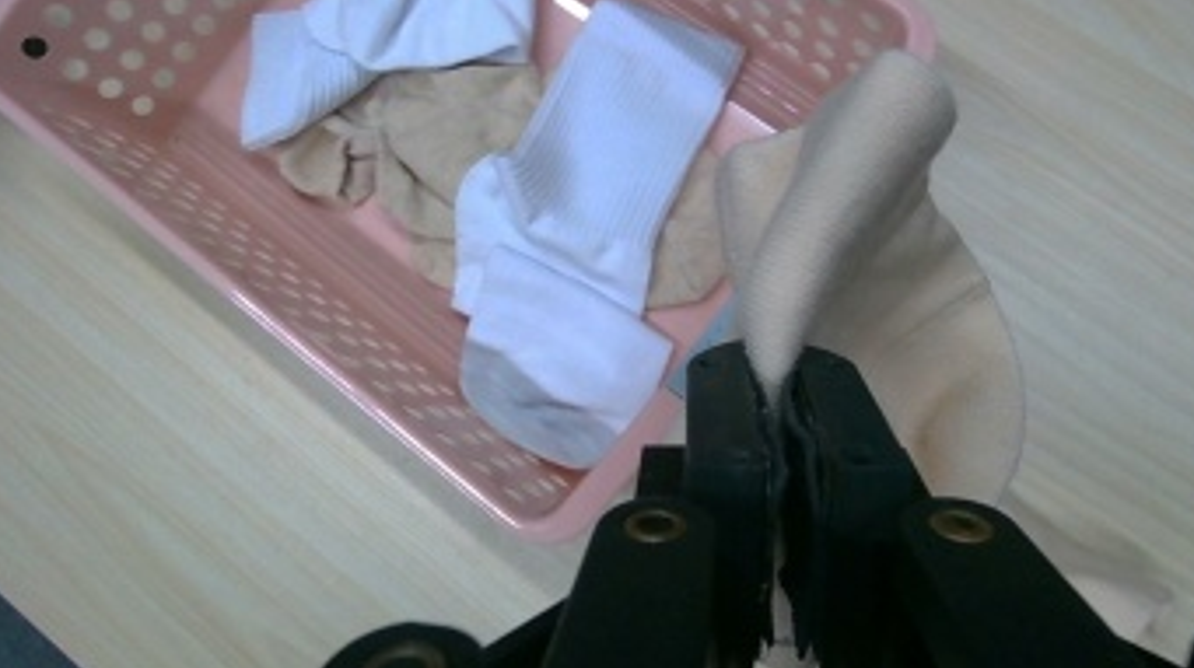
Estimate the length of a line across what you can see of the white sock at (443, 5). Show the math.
Real size ≈ 10.3 cm
Edges: (306, 5), (533, 5)
Apparent size = 533 − 306 = 227 px
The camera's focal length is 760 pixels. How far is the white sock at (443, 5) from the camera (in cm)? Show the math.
Distance from the camera = focal length × real size ÷ apparent size = 760 × 10.3 ÷ 227 = 34.5 cm
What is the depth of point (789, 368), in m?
0.114
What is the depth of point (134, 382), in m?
0.346
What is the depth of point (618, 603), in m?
0.062
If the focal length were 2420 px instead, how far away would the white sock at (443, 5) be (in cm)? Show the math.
Distance from the camera = focal length × real size ÷ apparent size = 2420 × 10.3 ÷ 227 = 109.8 cm
